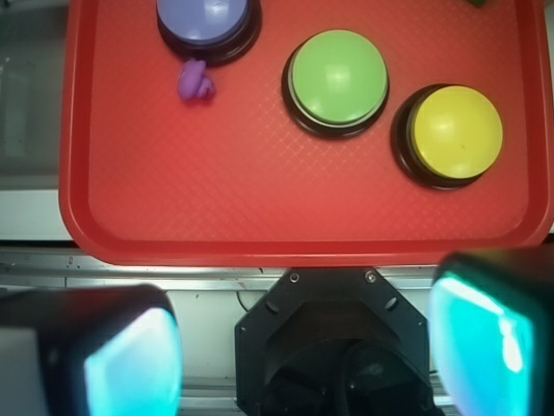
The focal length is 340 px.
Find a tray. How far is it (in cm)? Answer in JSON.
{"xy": [251, 198], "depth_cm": 28.1}
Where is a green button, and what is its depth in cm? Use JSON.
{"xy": [338, 77], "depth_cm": 25.4}
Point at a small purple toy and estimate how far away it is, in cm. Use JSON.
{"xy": [195, 81], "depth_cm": 26.0}
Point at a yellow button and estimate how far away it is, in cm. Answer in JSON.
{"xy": [458, 130], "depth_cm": 25.3}
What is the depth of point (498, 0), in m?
0.298
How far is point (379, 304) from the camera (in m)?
0.264
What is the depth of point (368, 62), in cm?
25.7
